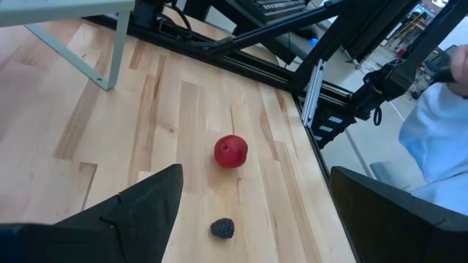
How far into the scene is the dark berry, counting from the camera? roughly 26.4 cm
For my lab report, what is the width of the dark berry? roughly 2.6 cm
